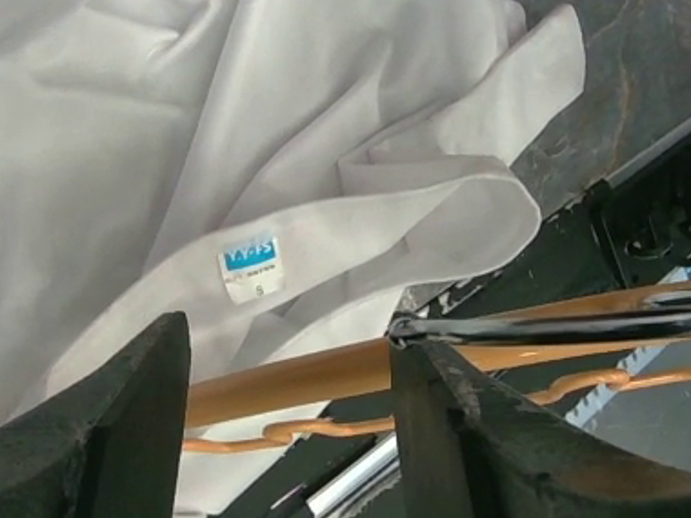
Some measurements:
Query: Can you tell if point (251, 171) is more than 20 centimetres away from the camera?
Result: Yes.
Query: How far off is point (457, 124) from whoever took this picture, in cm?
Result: 36.1 centimetres.
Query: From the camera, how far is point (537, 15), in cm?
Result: 44.5 centimetres.
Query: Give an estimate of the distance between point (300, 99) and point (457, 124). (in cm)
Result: 8.1 centimetres.
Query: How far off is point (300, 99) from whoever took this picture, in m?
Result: 0.342 metres.
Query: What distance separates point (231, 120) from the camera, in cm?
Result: 30.2 centimetres.
